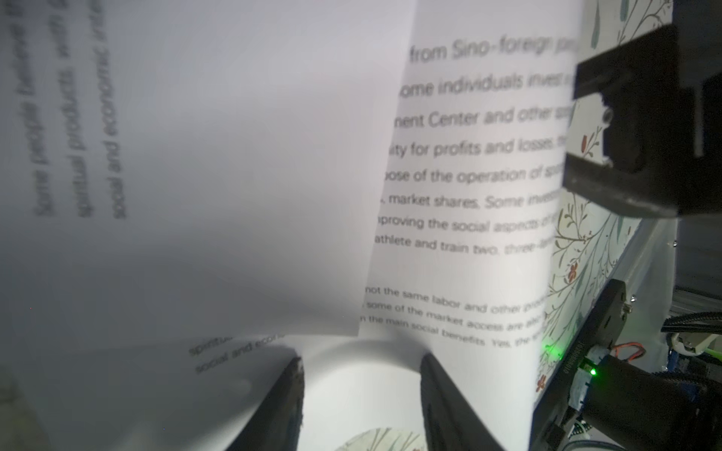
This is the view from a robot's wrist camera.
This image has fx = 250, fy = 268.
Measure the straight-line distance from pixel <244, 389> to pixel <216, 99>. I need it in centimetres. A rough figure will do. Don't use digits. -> nine centimetres
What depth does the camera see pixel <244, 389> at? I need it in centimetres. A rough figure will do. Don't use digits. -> nine centimetres
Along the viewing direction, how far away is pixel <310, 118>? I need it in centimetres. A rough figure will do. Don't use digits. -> seven centimetres
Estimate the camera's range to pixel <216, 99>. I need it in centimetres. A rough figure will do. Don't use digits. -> six centimetres
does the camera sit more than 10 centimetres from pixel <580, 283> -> yes
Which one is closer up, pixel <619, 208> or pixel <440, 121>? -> pixel <440, 121>
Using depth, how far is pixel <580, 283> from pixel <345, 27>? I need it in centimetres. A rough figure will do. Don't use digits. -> twenty-seven centimetres
